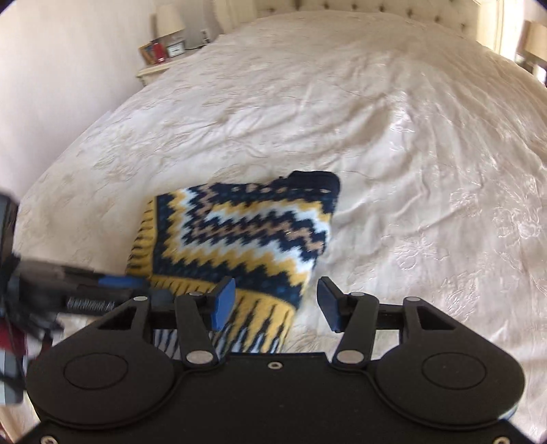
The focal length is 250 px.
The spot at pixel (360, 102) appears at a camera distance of 17.8 inches.
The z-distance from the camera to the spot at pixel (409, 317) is 2.9 inches.
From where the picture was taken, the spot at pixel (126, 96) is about 53.3 inches away.
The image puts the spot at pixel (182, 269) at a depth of 9.2 inches.
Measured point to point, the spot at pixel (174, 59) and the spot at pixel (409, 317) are 69.5 inches apart.
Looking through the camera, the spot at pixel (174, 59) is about 50.8 inches away.
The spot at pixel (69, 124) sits 40.2 inches from the camera.
